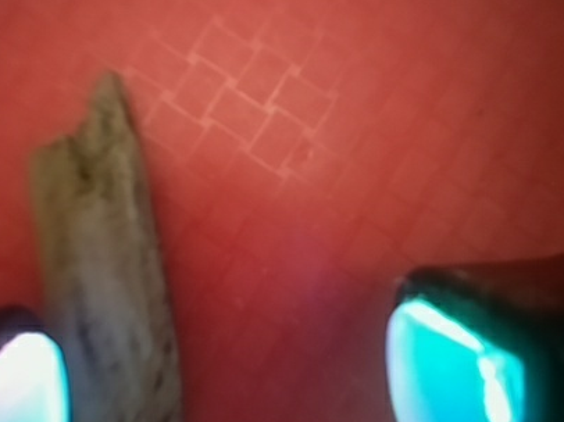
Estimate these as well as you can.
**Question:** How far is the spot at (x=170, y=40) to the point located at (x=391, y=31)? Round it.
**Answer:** Around 2 in.

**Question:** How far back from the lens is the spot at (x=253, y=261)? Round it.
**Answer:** 4 in, roughly.

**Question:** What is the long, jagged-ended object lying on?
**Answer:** a red patterned surface

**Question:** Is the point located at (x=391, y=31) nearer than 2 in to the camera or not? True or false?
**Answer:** False.

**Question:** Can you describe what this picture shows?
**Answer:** A rough, brownish-grey piece that looks like wood lies on a red surface with a woven-looking pattern, with bright cyan-lit gripper tips at the lower edges.

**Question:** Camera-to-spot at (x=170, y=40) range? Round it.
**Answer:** That's 4 in.

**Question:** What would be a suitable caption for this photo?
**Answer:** A gripper's view of a rough, wood-like piece on a red surface.

